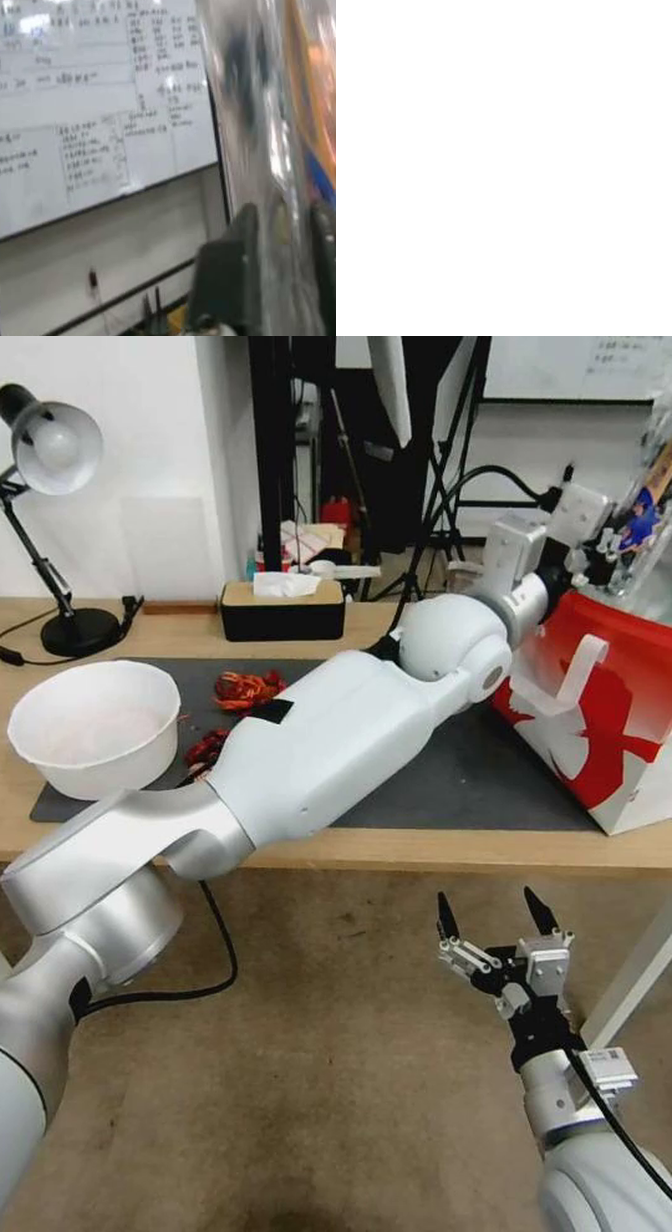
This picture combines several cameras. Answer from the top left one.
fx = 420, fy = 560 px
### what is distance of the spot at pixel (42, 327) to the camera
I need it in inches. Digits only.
90.3

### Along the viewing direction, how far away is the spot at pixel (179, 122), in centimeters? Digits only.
249.6

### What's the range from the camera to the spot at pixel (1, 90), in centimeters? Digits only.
205.8

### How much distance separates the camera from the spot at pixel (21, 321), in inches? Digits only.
88.1

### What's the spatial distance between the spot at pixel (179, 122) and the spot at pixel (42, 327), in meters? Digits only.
1.103

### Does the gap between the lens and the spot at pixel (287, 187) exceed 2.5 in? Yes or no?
yes

